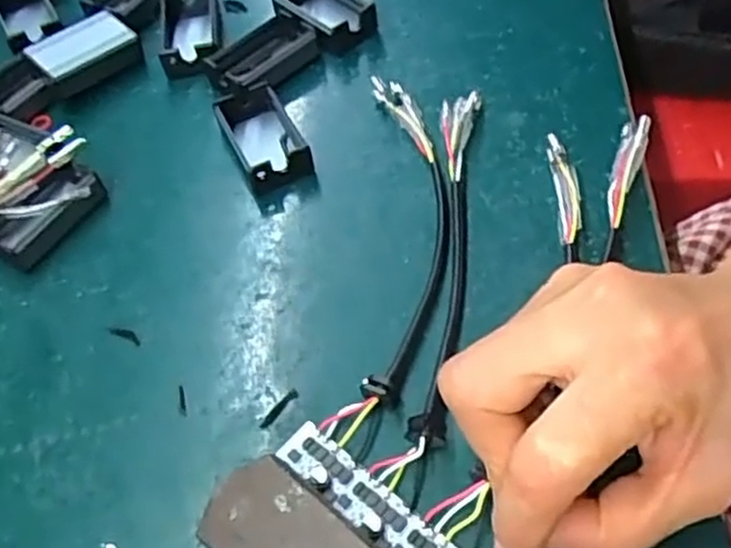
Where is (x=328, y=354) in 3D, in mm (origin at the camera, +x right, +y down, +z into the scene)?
(-14, 31, 289)

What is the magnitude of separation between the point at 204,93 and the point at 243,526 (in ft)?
0.77

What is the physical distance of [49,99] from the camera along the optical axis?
14.98 inches

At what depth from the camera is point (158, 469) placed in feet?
0.88

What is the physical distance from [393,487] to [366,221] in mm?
122

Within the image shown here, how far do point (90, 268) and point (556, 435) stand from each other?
0.22 m

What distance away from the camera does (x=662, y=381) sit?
18.4 centimetres

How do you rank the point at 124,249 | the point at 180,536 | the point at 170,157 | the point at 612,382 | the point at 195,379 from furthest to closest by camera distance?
1. the point at 170,157
2. the point at 124,249
3. the point at 195,379
4. the point at 180,536
5. the point at 612,382

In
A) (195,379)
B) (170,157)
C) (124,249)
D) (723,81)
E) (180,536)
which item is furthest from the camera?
(723,81)

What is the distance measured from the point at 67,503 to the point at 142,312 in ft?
0.26

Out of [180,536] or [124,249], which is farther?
[124,249]

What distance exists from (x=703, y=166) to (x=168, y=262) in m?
0.49

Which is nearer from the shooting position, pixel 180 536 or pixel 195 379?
pixel 180 536

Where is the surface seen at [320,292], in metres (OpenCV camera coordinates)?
(-0.018, 0.008, 0.307)

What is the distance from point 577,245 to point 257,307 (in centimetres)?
13.0

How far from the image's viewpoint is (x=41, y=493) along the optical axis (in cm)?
26.6

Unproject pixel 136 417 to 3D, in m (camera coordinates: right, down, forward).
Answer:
(-0.085, 0.053, 0.281)

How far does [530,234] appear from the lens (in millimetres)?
312

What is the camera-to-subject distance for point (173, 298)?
1.028 ft

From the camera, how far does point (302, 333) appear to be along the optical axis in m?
0.30

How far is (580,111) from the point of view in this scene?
0.35 meters

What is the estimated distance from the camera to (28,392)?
11.48 inches

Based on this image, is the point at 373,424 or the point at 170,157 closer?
the point at 373,424
